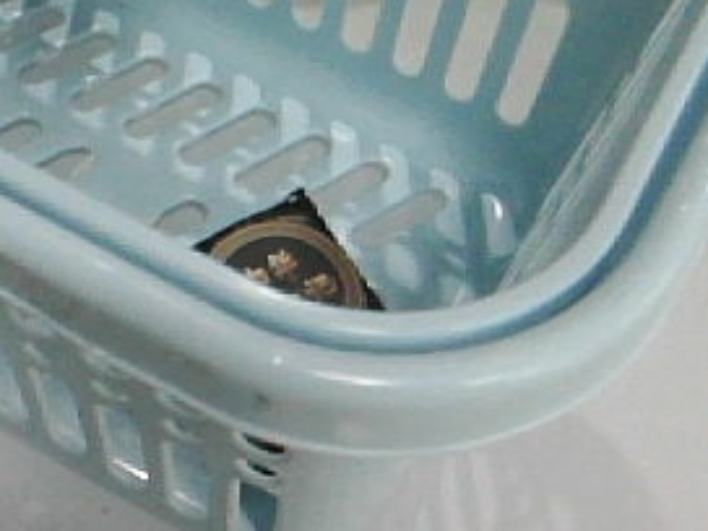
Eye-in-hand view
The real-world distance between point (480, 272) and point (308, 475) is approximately 162 mm.
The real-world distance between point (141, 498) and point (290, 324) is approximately 179 mm.
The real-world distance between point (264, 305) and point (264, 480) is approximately 103 mm.
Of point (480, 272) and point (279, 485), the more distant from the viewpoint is point (480, 272).
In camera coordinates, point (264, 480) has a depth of 289 mm.
